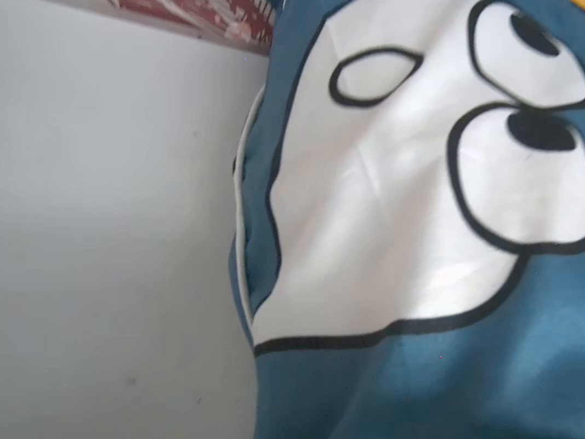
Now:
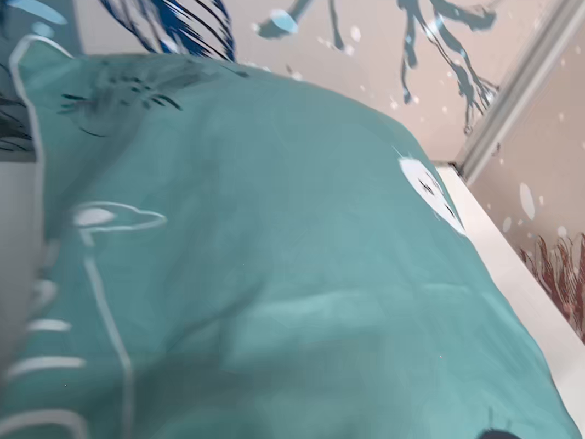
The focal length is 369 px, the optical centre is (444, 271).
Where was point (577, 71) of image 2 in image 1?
out of view
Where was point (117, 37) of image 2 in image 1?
out of view
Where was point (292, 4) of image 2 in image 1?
out of view
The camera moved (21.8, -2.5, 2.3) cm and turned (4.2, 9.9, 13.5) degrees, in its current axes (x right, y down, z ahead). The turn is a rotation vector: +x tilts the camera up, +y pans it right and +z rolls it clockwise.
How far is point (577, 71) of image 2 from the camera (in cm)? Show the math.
Match in image 1: out of view, so can't triangulate
Depth by eye ≈ 60.4 cm
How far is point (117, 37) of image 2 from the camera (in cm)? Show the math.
Match in image 1: out of view, so can't triangulate
Depth by eye ≈ 33.4 cm
